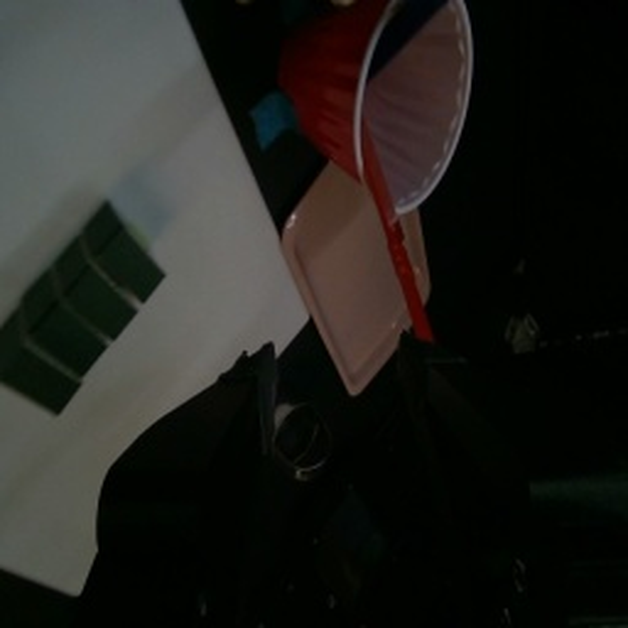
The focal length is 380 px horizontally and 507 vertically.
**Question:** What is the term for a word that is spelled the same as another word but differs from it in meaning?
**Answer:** Such a word is called a homograph.

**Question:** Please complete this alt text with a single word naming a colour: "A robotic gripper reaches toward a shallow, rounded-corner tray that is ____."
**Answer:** Pink

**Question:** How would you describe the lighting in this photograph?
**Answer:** The lighting is very dim, leaving much of the scene in deep shadow.

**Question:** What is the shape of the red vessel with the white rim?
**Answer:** It is a tapered, cup-like form that widens toward a round opening.

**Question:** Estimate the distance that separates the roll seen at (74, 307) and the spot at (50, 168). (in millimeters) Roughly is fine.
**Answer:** 61 millimeters

